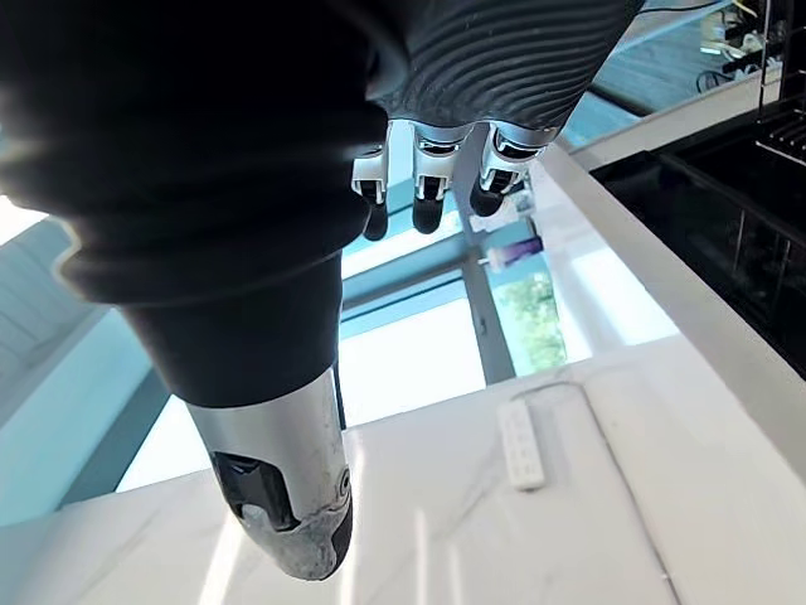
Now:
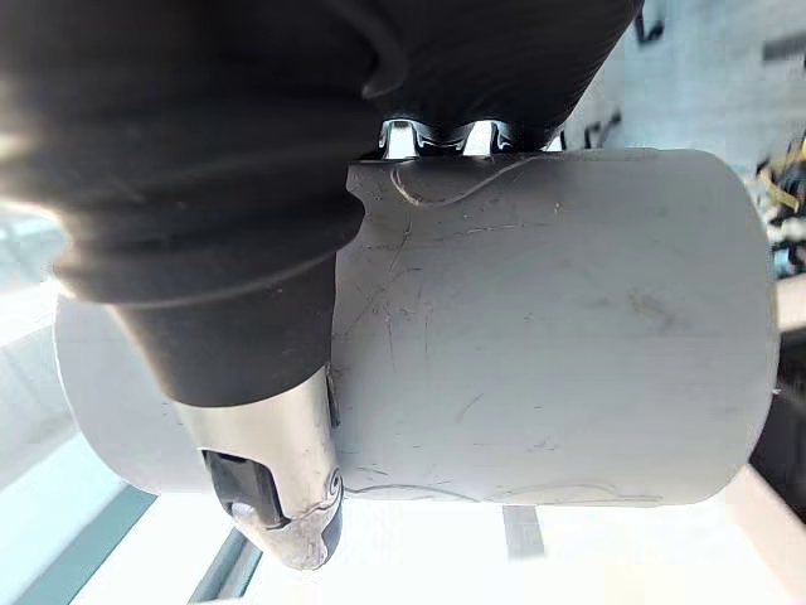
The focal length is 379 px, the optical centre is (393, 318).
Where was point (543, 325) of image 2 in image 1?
out of view
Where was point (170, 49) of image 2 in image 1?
on the gripper
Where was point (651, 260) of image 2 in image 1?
out of view
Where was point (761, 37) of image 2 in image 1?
out of view
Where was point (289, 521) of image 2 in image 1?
moved
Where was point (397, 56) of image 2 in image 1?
on the gripper
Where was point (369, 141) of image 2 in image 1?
on the gripper
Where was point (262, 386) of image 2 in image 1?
on the gripper
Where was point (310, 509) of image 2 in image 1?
moved
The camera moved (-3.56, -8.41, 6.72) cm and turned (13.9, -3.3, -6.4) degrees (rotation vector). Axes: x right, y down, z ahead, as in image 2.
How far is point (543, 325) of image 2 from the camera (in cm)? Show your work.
In image 1: out of view, so can't triangulate
Estimated depth ≈ 7.5 cm
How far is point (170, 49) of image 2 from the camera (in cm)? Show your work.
In image 1: it moves with the camera, so can't triangulate
Estimated depth ≈ 4.2 cm
